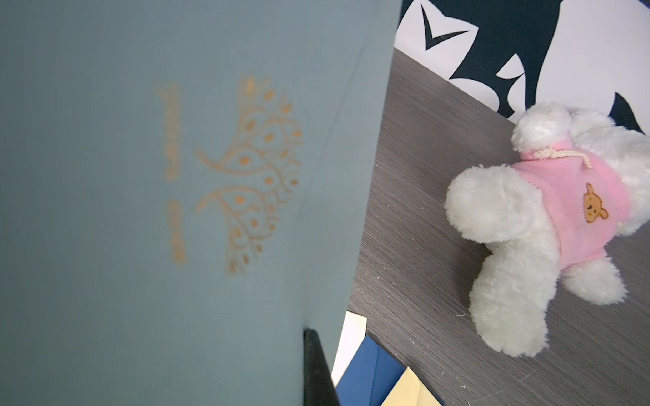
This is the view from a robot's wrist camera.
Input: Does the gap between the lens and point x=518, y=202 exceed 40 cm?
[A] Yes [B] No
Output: B
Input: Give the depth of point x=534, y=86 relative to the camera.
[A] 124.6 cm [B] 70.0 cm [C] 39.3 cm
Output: C
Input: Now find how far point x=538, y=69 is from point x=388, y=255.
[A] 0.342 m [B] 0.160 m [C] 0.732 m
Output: A
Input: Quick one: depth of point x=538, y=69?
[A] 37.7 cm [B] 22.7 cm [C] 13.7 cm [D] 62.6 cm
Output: A
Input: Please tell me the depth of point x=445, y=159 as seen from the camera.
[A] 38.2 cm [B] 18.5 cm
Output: A
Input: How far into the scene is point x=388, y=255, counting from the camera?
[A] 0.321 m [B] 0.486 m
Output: A
